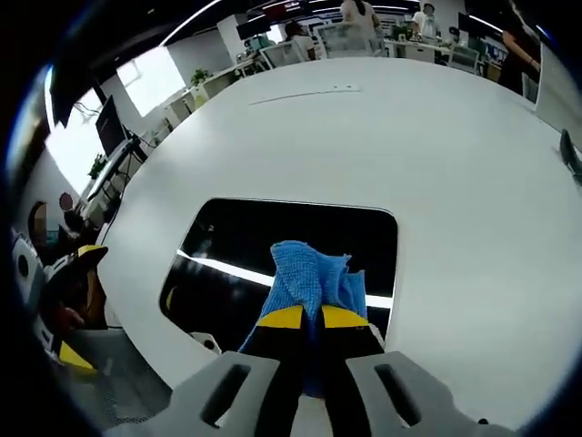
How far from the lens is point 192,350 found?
0.131 meters

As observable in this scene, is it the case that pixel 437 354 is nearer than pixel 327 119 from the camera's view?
Yes

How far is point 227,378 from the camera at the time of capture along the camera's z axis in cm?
4.5

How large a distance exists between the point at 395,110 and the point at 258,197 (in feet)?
0.925

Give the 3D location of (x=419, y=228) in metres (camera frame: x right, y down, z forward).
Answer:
(0.105, 0.007, 0.146)

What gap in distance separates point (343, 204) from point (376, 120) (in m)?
0.183

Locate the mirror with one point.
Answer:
[255, 244]

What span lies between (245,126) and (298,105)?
0.411 feet

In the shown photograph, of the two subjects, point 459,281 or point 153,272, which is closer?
point 459,281

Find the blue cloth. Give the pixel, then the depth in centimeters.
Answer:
(311, 280), 10.8 centimeters

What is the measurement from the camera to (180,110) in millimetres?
3196

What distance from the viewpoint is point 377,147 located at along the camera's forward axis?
0.220m

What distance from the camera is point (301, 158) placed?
9.44 inches

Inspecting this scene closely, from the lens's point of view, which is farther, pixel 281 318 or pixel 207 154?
pixel 207 154

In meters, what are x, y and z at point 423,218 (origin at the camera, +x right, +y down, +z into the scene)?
(0.113, -0.003, 0.151)

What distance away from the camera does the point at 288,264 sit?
118mm

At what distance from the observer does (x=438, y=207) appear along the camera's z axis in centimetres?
15.1

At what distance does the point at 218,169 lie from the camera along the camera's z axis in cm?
28.4

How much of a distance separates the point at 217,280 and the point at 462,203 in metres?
0.258
